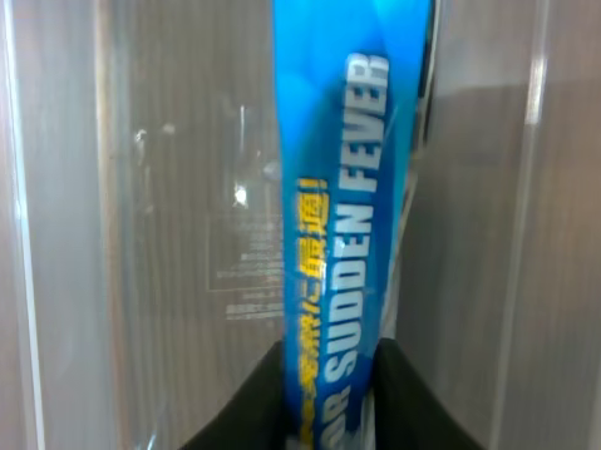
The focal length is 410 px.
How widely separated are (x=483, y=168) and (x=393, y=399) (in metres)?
0.149

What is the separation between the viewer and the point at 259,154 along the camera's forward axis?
0.158 m

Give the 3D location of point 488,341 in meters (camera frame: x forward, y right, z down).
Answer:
(0.204, 0.098, 0.061)

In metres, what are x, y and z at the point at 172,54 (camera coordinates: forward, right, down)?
(0.145, -0.044, -0.059)

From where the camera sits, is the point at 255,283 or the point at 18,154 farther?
the point at 255,283

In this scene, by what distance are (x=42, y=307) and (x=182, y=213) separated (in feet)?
0.186

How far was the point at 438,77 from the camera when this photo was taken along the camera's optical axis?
0.566 ft

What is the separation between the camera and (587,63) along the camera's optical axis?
0.634ft

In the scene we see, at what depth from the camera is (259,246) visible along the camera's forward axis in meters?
0.164

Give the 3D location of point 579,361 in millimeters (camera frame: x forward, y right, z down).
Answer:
(225, 163, 80)

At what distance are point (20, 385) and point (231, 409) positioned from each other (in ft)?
0.409

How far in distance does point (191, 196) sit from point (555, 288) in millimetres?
193

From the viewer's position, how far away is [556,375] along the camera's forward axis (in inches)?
8.73

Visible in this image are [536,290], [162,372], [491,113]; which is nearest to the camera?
[162,372]

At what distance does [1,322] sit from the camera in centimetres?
14.5

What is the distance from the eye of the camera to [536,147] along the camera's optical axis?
0.192 metres

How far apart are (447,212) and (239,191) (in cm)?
9.6

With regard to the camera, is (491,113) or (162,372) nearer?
(162,372)

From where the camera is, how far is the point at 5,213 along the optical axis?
0.140 metres

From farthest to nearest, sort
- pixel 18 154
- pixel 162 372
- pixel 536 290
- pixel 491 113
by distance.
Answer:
pixel 536 290, pixel 491 113, pixel 162 372, pixel 18 154

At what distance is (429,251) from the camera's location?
0.185 metres

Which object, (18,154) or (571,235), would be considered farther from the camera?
(571,235)

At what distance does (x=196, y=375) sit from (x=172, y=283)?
3.9 cm
